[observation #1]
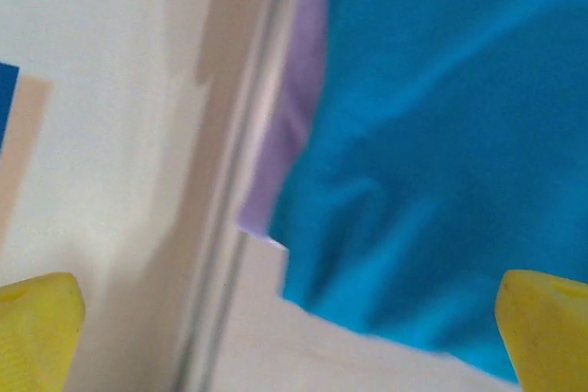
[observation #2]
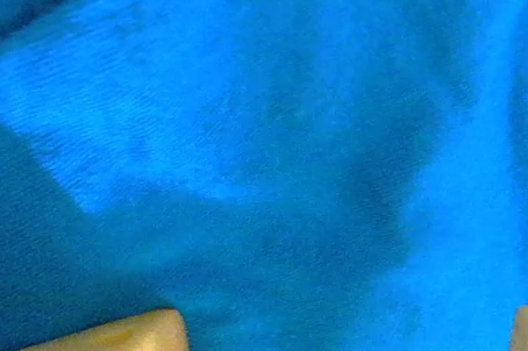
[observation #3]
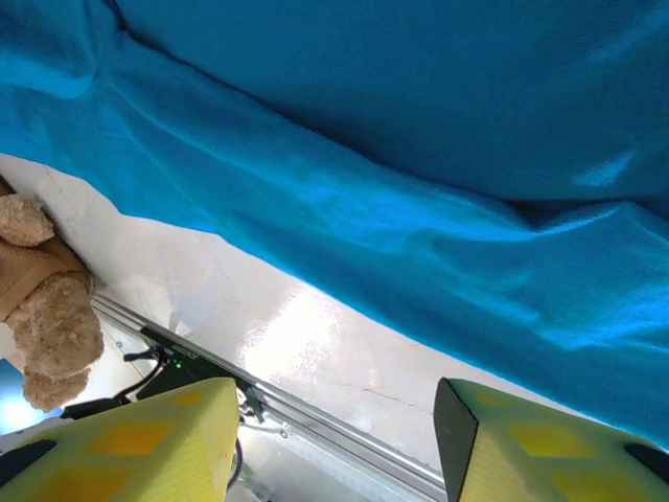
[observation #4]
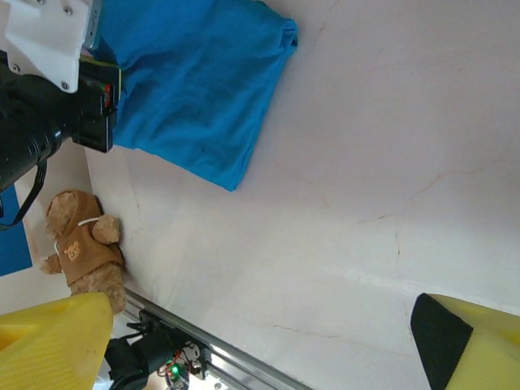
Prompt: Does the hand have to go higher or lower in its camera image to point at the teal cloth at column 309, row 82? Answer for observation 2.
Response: up

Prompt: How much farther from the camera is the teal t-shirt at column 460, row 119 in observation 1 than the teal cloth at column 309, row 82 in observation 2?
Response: 0.085 meters

